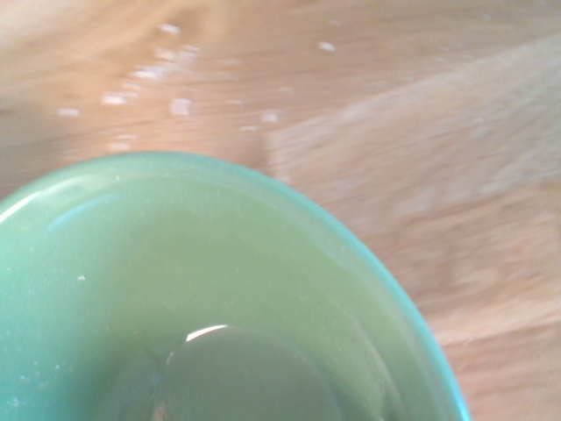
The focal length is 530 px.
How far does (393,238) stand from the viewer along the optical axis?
0.202 meters

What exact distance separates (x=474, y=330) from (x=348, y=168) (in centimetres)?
7.5

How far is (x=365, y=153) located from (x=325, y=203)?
0.082 ft

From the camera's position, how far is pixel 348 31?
0.219m

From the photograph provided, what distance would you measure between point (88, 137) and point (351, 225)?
0.131 meters

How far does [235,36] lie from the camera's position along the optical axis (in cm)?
23.5

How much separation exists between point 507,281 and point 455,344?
29 millimetres

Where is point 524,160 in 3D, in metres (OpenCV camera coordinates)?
(0.087, -0.016, 0.192)

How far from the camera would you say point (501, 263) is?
19.0 cm

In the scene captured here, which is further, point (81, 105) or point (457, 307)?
point (81, 105)

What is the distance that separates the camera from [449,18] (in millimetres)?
207

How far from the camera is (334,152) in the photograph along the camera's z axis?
0.214 m

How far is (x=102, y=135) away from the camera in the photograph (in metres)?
0.248

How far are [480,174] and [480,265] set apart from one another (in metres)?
0.033

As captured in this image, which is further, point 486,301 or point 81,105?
point 81,105

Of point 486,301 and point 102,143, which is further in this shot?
point 102,143

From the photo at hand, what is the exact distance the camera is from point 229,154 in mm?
228

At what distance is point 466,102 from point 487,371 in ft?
0.320

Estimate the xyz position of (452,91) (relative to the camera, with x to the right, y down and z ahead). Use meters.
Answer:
(0.065, -0.043, 0.203)

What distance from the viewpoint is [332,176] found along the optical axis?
8.36 inches

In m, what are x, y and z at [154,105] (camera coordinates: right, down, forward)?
(-0.058, -0.045, 0.242)
